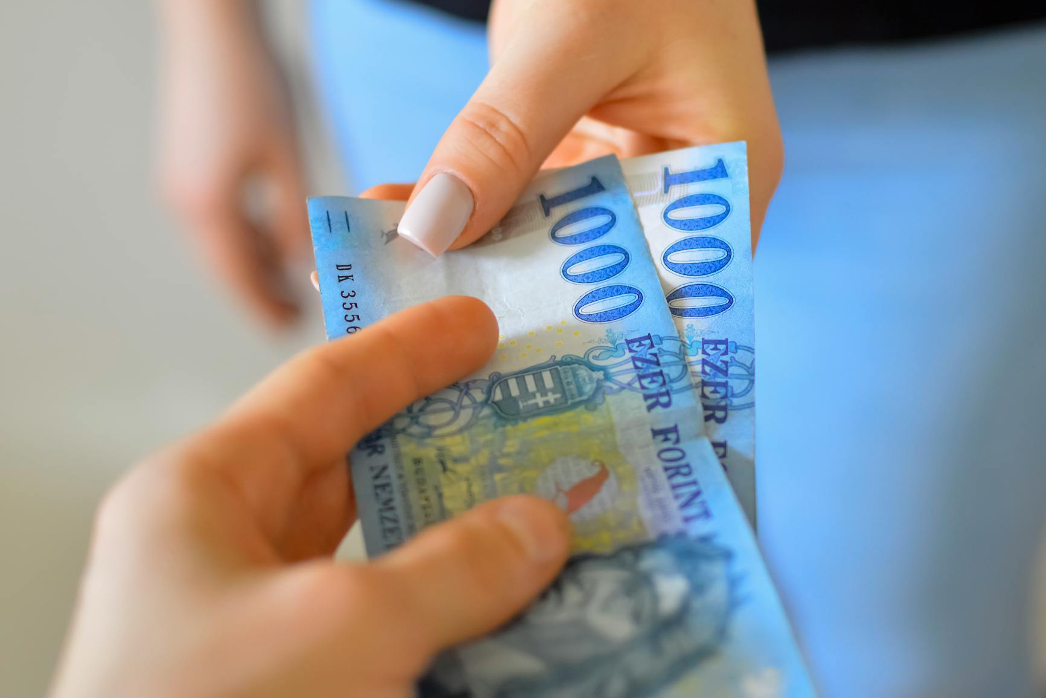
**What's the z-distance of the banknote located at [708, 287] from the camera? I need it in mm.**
The banknote located at [708, 287] appears at a camera distance of 248 mm.

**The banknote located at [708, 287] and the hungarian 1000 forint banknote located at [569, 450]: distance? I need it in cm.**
The banknote located at [708, 287] and the hungarian 1000 forint banknote located at [569, 450] sit about 5.0 cm from each other.

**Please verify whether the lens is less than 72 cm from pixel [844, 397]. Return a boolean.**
true

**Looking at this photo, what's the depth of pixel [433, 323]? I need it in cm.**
The distance between the lens and pixel [433, 323] is 22.1 cm.

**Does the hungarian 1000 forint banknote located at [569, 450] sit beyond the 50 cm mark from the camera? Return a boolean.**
false

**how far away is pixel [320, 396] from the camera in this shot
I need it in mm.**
Pixel [320, 396] has a depth from the camera of 201 mm.

